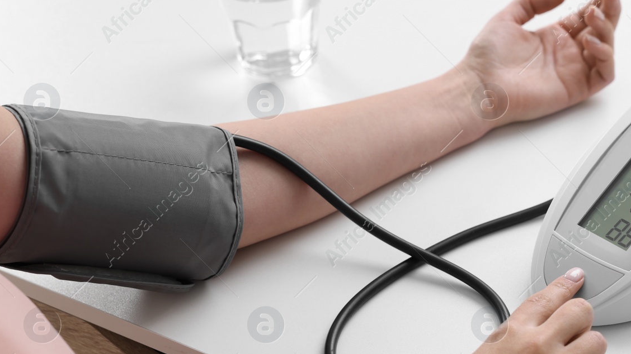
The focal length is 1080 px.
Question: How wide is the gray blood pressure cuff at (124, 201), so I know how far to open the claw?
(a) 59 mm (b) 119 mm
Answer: b

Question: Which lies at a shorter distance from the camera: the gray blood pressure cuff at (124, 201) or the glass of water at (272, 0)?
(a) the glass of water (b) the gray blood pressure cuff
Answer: b

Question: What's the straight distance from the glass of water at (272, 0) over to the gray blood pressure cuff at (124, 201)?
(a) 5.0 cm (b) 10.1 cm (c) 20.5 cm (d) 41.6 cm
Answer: c

